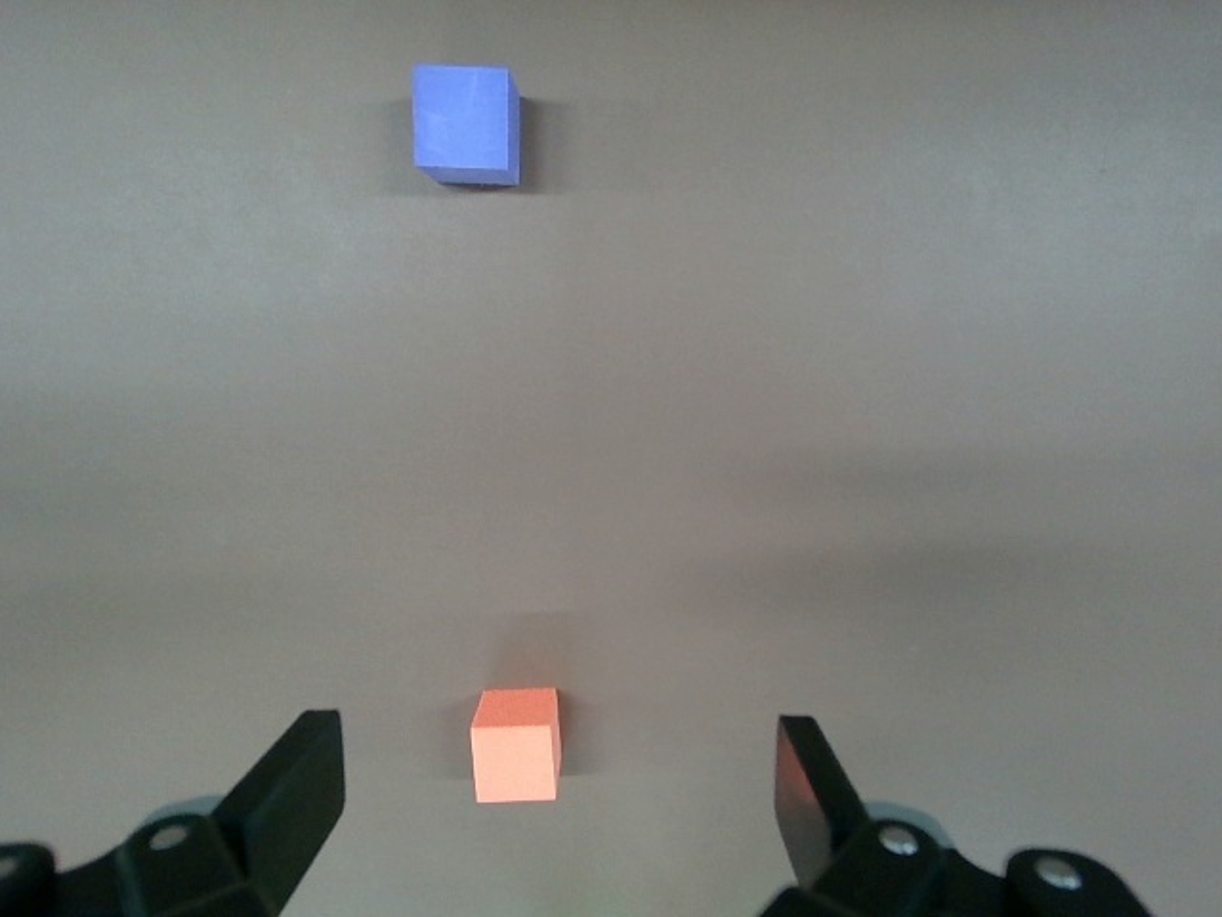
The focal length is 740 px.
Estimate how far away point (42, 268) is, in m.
0.53
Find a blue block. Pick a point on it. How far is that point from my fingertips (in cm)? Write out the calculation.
Where the fingertips would meet: pixel (567, 730), depth: about 16.4 cm
Blue block: pixel (464, 106), depth: about 45.4 cm
Ahead = object depth - fingertip depth = 45.4 - 16.4 = 29.0 cm
Right of the fingertips: about -8.2 cm
Down from the fingertips: about -27.9 cm
Distance = sqrt(ahead^2 + right^2 + down^2) = sqrt(29.0^2 + (-8.2)^2 + (-27.9)^2) = 41.1 cm
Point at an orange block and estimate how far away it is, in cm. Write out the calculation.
Pixel: (516, 726)
Edge pixels: (513, 691), (518, 802)
Size in the image = sqrt((518 - 513)^2 + (802 - 691)^2) = 111 px
Actual size: about 8.1 cm
Depth = focal length * actual size / size in the image = 740 * 8.1 / 111 = 54.0 cm
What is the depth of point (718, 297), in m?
0.54
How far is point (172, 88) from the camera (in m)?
0.51
